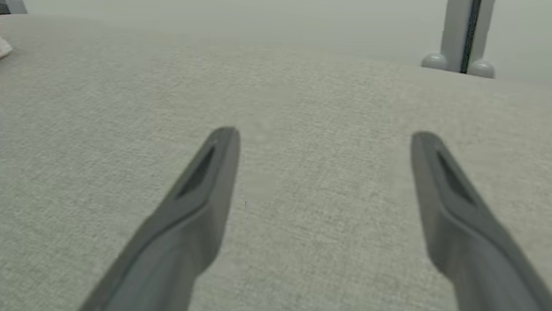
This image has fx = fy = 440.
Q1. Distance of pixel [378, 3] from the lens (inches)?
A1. 25.1 in

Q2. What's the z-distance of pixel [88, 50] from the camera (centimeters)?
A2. 44.9 cm

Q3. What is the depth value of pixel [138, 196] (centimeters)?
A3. 26.2 cm

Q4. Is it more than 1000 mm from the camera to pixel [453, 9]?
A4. no

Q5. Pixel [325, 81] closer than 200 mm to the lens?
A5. no

